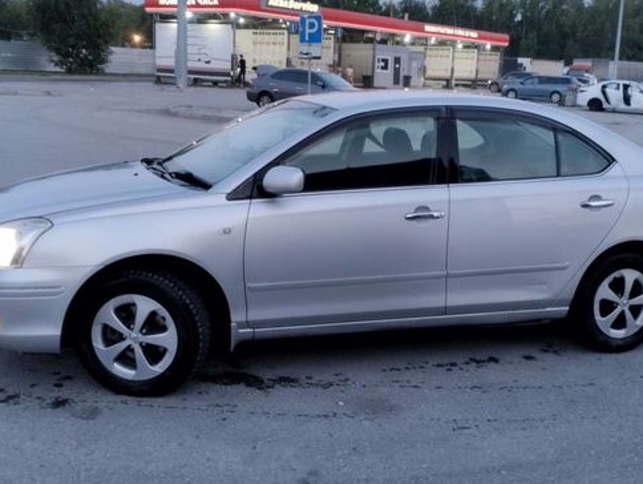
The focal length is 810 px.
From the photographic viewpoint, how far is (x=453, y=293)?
4.65 metres

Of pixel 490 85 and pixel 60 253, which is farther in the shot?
pixel 490 85

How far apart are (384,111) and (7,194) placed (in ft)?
7.27

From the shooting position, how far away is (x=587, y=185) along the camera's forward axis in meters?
4.88

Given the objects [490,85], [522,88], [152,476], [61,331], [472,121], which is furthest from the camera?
[490,85]

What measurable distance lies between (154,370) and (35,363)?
0.88 m

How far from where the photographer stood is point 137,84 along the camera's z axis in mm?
44434

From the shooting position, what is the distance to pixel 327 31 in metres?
47.7

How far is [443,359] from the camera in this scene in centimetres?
493

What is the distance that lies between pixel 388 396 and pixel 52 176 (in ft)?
8.07

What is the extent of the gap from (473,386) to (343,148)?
1.53 m

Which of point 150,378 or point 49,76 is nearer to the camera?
point 150,378

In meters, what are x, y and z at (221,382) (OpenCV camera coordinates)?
(-0.55, 0.77, 4.48)

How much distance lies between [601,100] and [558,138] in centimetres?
3409

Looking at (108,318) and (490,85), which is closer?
(108,318)

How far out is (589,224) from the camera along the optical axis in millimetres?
4832

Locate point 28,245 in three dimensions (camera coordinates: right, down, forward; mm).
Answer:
(-1436, 16, 4014)

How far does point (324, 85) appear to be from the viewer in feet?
87.1

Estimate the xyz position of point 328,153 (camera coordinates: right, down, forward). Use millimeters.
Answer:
(42, -497, 4523)

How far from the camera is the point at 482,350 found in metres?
5.12

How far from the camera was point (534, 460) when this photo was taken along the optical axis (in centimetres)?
369

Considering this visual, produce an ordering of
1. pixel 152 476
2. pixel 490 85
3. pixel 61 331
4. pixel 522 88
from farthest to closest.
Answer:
pixel 490 85 → pixel 522 88 → pixel 61 331 → pixel 152 476

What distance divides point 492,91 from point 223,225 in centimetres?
4663
